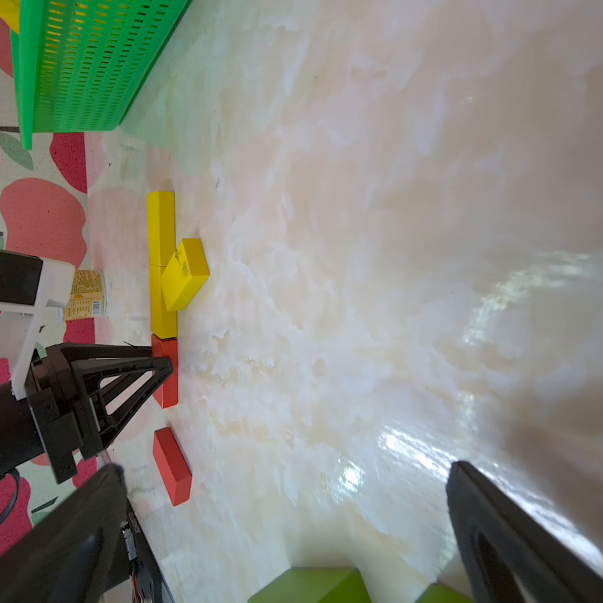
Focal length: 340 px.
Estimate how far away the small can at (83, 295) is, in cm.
51.7
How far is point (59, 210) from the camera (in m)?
0.667
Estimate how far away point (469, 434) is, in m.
0.110
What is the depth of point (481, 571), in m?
0.081
